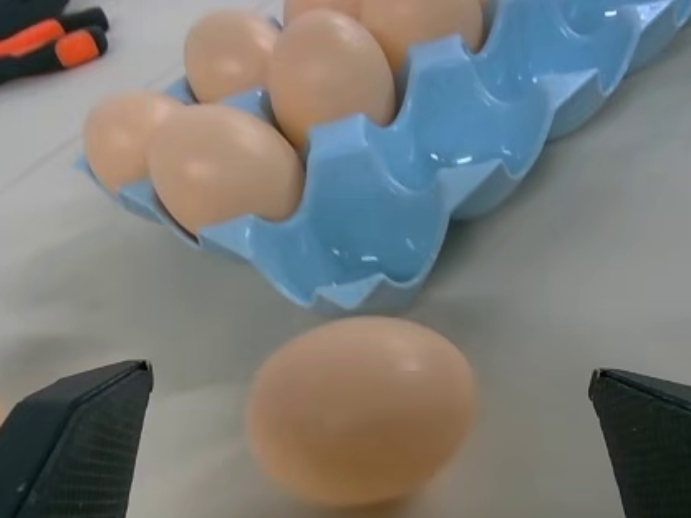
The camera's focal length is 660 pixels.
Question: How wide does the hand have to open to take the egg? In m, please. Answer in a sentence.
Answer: The egg measures 0.047 metres across.

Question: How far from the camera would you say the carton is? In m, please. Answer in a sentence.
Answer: The distance from the camera to the carton is 0.180 metres.

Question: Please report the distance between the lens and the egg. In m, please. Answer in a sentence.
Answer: The egg has a depth from the camera of 0.121 metres.

